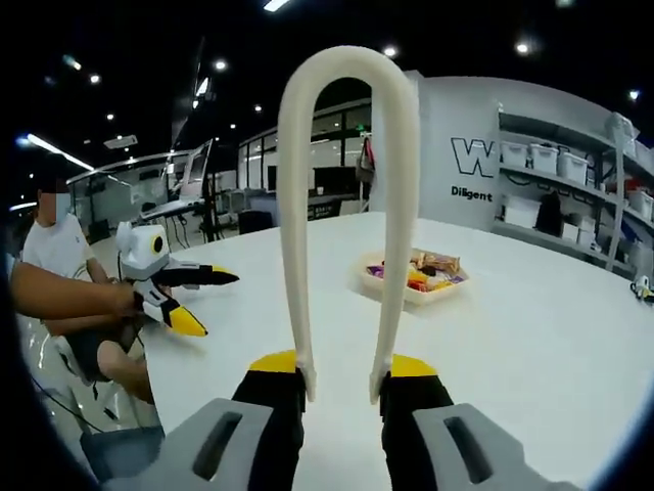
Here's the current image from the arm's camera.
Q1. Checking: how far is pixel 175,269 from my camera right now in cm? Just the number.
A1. 26

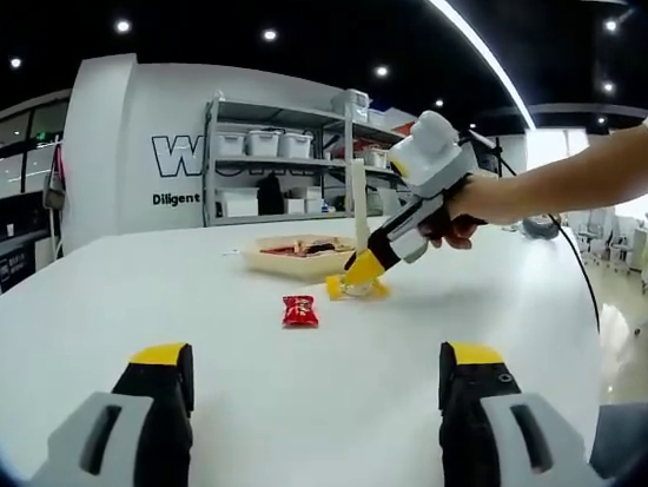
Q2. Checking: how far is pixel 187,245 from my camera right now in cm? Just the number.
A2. 57

